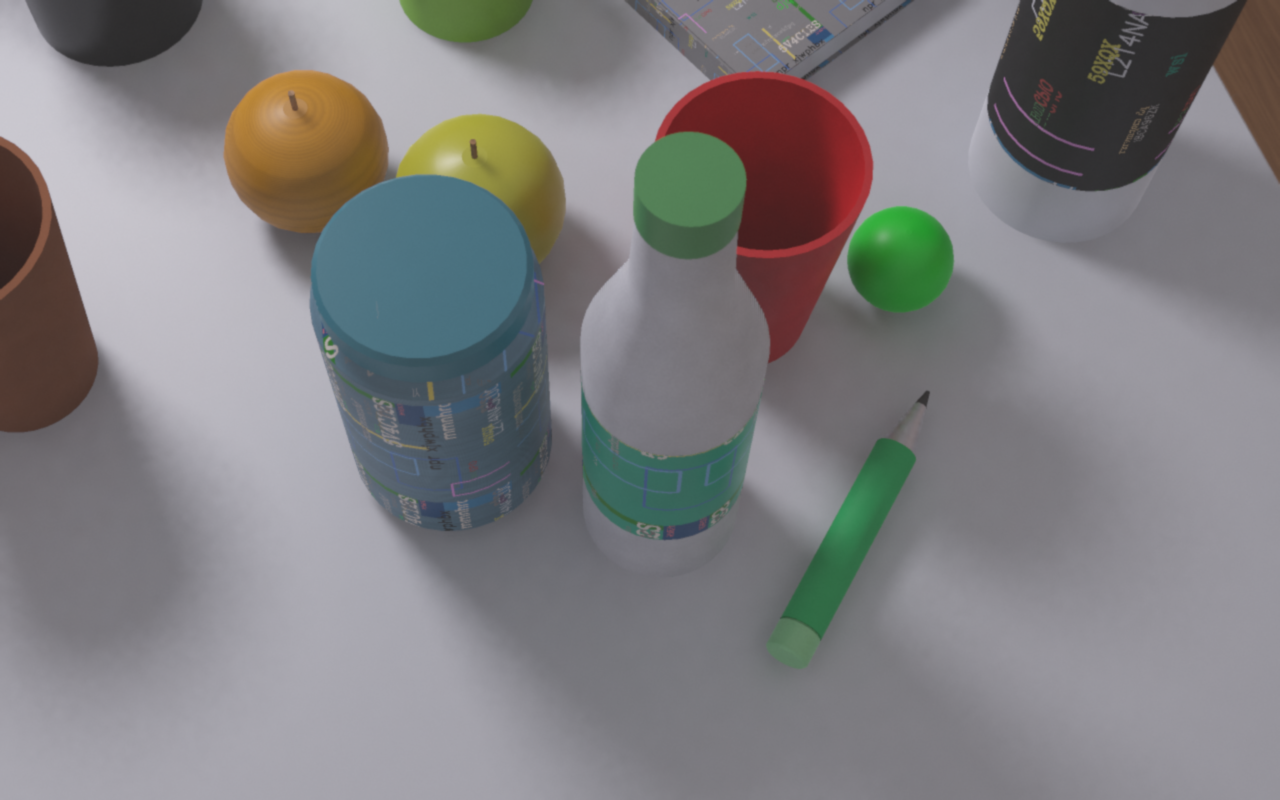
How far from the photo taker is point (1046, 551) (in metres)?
0.66

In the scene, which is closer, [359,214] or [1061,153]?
[359,214]

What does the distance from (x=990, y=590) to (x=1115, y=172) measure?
0.564ft

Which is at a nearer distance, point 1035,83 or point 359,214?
point 359,214

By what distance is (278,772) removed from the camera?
2.030ft

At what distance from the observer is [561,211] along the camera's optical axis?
2.229ft

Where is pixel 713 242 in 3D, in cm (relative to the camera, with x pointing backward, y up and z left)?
(-46.3, 4.2, -2.0)

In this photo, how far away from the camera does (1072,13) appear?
60.8 centimetres

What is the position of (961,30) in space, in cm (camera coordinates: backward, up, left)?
(-77.0, 16.6, -14.4)

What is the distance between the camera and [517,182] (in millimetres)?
659

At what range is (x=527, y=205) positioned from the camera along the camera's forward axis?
0.66m

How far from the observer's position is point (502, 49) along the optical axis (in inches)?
29.88

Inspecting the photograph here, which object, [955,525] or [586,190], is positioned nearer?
[955,525]

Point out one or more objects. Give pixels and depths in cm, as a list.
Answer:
- marker [847, 541]: 64.4 cm
- ball [900, 259]: 67.1 cm

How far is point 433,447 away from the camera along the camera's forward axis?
0.58 m

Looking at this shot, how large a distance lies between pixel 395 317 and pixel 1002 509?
26.3 centimetres

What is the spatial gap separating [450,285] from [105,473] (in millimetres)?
202

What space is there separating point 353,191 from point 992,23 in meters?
0.30
